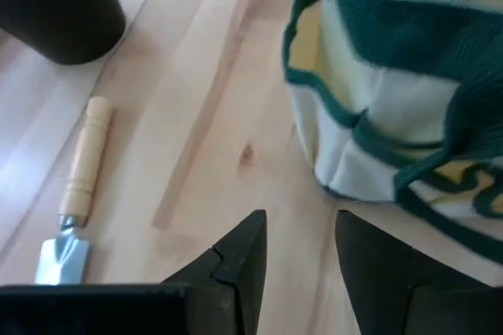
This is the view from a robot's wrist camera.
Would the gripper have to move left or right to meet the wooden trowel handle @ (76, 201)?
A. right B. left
B. left
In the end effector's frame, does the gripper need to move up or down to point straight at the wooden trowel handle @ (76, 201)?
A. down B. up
A. down
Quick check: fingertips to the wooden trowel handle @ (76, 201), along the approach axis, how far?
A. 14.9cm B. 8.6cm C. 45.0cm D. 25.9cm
B. 8.6cm
